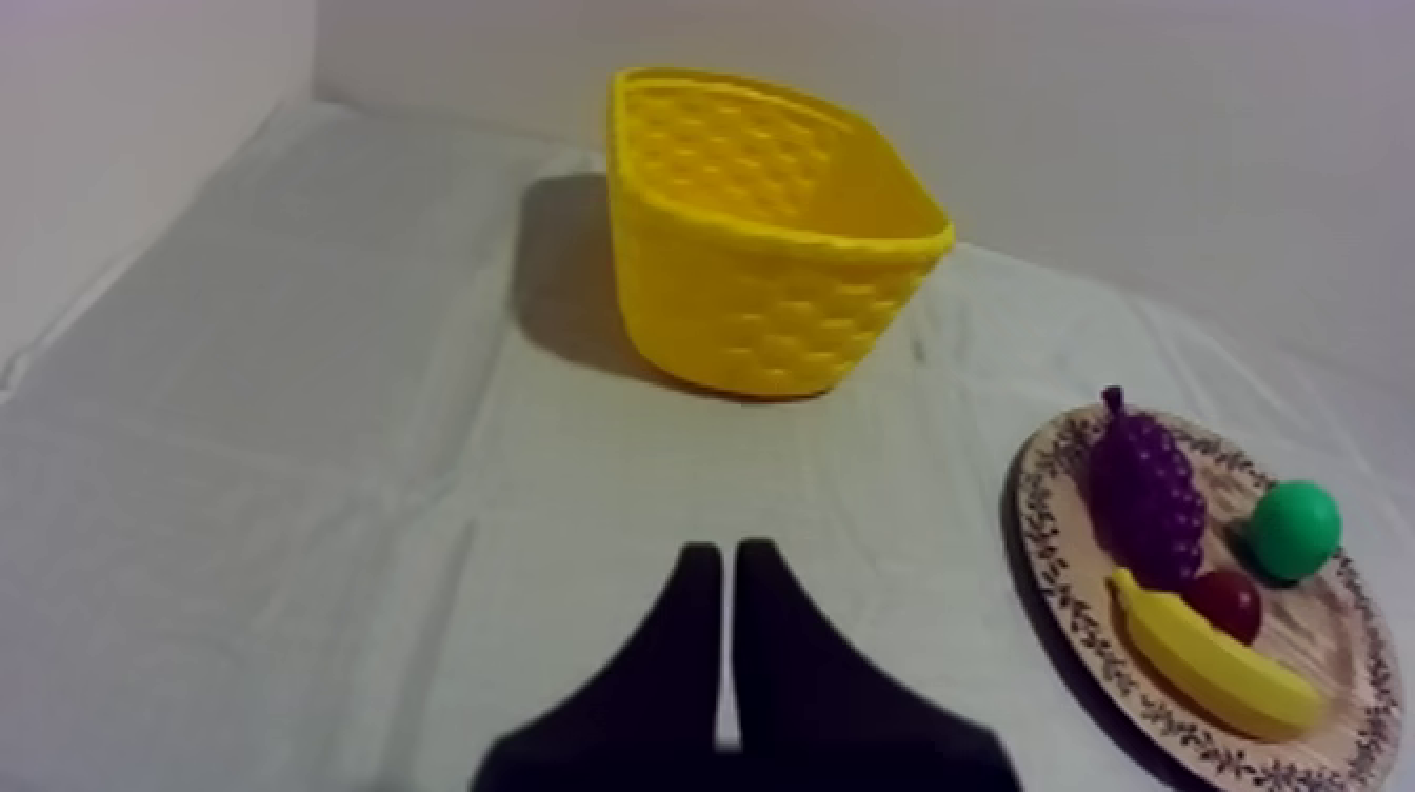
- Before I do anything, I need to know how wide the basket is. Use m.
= 0.180
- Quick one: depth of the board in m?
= 0.406
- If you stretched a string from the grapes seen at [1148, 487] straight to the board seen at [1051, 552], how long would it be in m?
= 0.075
